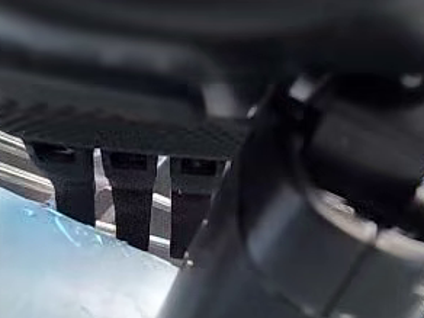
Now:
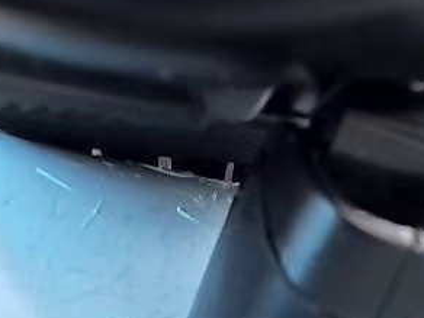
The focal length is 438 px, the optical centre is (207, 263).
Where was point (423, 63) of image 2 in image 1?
on the gripper
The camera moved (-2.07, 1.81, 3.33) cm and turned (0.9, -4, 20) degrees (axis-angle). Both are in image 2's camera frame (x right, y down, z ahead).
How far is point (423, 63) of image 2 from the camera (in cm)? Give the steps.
Match in image 1: it moves with the camera, so can't triangulate
Depth by eye ≈ 5.1 cm
